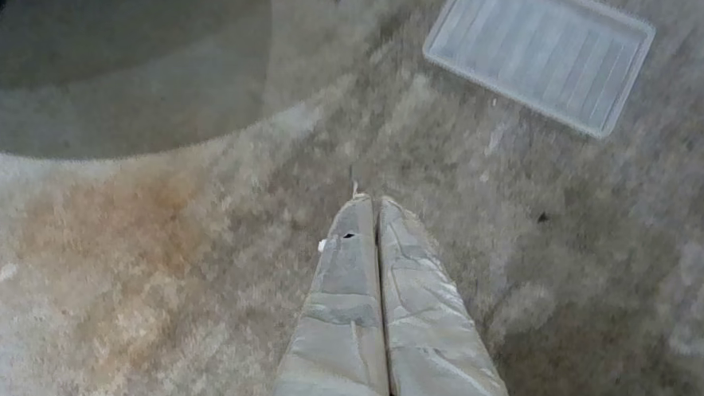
From the camera's point of view, is the brownish stain at (125, 264) more than 1000 mm away? Reply YES or NO.
NO
Camera distance of the spot at (127, 21)?
731 mm
Length of the straight line joining the spot at (189, 343) and the brownish stain at (125, 264)?
132 mm
how far away is the spot at (660, 97) from the camera in this shot
716 mm
If you measured straight from the spot at (556, 164) to the spot at (504, 176) with a ruler, what would you get?
70 mm
